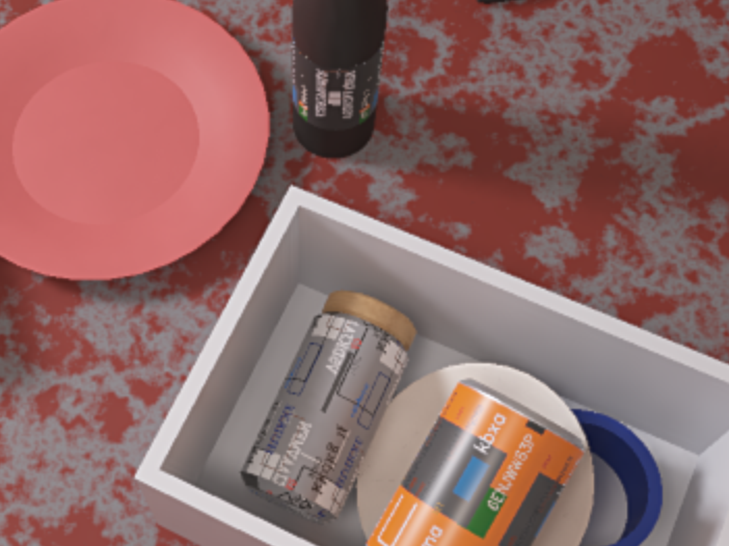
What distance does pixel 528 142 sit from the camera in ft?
2.842

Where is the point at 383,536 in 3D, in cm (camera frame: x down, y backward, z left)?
(13.8, -61.7, -0.9)

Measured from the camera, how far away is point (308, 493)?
67.5cm

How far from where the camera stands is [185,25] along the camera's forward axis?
873 mm

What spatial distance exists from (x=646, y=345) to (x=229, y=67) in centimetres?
36.9

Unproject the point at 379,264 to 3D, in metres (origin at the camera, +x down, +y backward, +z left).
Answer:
(-0.005, -0.727, -0.008)

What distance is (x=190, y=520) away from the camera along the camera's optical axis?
2.186 ft

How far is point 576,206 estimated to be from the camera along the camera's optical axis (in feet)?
2.777

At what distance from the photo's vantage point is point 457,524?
1.963ft

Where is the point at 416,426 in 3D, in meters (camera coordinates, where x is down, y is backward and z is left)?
(0.095, -0.733, -0.031)

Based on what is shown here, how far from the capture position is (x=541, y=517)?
0.615 m

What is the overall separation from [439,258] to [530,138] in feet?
0.693

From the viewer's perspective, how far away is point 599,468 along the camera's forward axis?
767 millimetres

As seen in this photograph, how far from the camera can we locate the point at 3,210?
0.809 m
